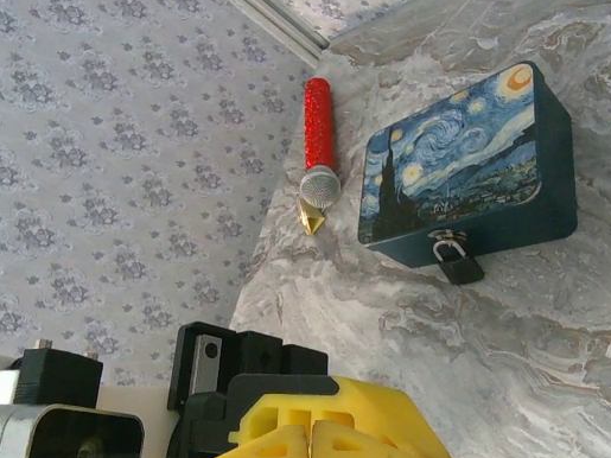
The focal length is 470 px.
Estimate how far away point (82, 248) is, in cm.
62.3
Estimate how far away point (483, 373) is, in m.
0.386
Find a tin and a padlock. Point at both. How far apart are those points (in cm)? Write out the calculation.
Tin: at (463, 142), depth ≈ 38.4 cm
Padlock: at (460, 266), depth ≈ 40.9 cm
Difference across the image ≈ 10.3 cm
Depth difference = 40.9 - 38.4 = 2.5 cm
Total distance = sqrt(difference across the image^2 + depth difference^2) = sqrt(10.3^2 + 2.5^2) = 10.6 cm
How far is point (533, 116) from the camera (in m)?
0.341
